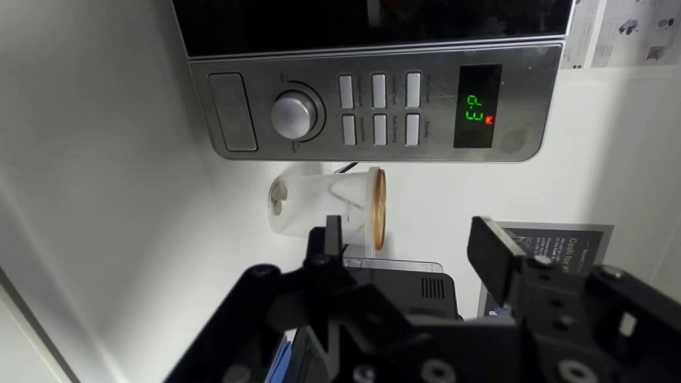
Q1. Listing them left to right as the camera sees them, which should I name first, the round knob or the lit display?
A1. the round knob

Q2. After rotating the frame by 180°, which direction from the round knob, left or right, would you look to find the lit display?
A2. left

